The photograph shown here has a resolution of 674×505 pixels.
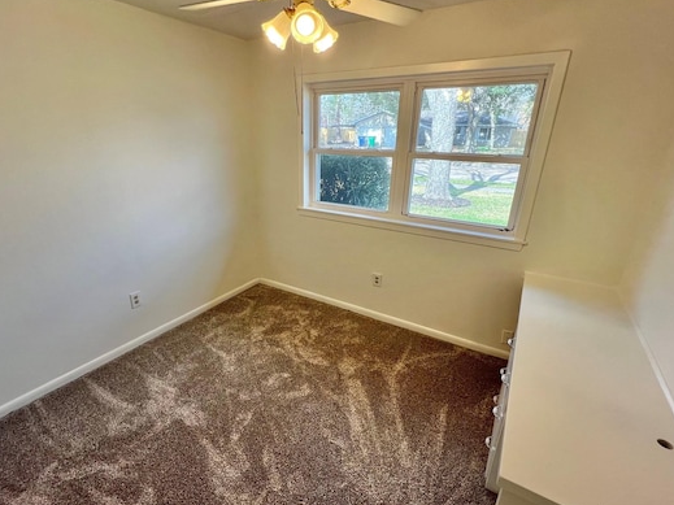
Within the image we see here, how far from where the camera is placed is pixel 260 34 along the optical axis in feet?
8.56

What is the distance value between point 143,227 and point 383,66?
202cm

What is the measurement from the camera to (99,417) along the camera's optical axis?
6.04 ft

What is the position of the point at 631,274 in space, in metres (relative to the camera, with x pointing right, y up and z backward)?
(1.56, -0.12, -1.90)

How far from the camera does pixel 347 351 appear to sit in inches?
98.6

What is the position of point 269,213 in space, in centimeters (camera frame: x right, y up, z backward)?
(-66, 38, -324)

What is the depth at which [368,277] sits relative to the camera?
2.88 metres

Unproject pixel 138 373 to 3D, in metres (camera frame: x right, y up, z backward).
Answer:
(-1.34, -0.81, -2.19)

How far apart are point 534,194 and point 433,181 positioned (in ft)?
2.13

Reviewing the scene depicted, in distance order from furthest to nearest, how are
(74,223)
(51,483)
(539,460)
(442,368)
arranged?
(442,368), (74,223), (51,483), (539,460)

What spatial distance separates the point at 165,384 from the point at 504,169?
2.59 meters

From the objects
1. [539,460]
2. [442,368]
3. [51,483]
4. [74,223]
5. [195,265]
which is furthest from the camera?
[195,265]

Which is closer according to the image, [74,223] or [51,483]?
[51,483]

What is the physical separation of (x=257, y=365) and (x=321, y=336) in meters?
0.56

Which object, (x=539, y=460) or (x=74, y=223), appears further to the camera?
(x=74, y=223)

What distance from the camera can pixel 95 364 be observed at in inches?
86.8

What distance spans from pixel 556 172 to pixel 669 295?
870 millimetres

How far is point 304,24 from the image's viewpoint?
1135 millimetres

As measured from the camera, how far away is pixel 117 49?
196cm

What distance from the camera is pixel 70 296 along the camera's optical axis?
2.01m

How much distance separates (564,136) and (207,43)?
2.46 m

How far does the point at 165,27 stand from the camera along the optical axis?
218 cm

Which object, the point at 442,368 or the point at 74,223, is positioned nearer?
the point at 74,223
